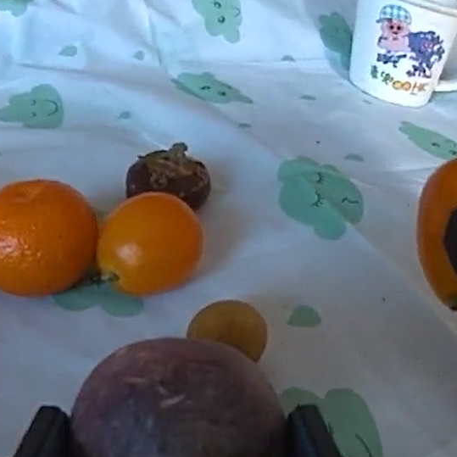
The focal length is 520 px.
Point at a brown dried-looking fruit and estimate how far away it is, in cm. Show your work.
Position in the image: (169, 175)
Opposite edges: (130, 165), (210, 181)
Span in pixels = √((210 − 130)² + (181 − 165)²) = 82 px
Physical span ≈ 3.6 cm
Distance from the camera = focal length × physical span / span in pixels = 520 × 3.6 / 82 = 22.8 cm
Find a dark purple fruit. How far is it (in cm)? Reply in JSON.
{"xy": [178, 437], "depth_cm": 9.7}
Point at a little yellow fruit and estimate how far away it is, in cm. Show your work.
Position in the image: (229, 327)
Opposite edges: (197, 312), (267, 337)
Span in pixels = √((267 − 197)² + (337 − 312)²) = 74 px
Physical span ≈ 2.3 cm
Distance from the camera = focal length × physical span / span in pixels = 520 × 2.3 / 74 = 16.2 cm
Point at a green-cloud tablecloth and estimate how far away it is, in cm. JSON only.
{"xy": [41, 64], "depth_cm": 36.2}
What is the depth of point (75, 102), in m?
0.32
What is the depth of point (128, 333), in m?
0.18
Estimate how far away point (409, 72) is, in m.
0.36
